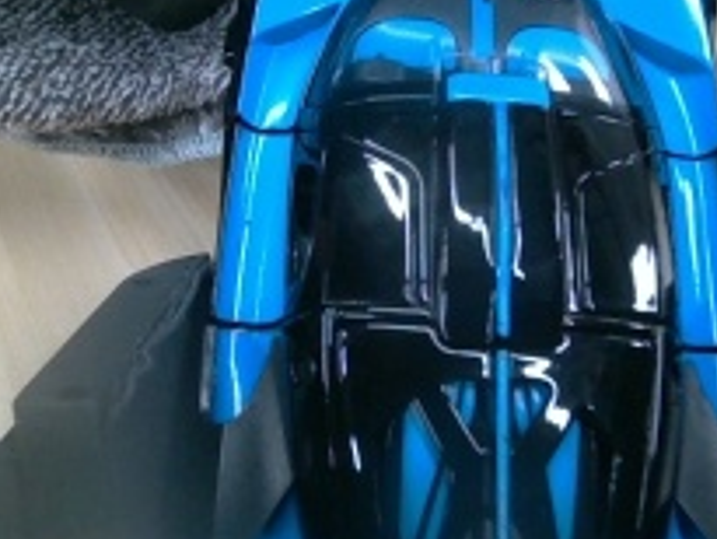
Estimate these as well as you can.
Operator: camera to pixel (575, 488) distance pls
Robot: Roughly 7 centimeters.
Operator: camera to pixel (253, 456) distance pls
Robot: Roughly 7 centimeters.
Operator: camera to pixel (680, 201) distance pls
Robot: Roughly 8 centimeters.
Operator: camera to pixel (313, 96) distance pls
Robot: Roughly 8 centimeters.
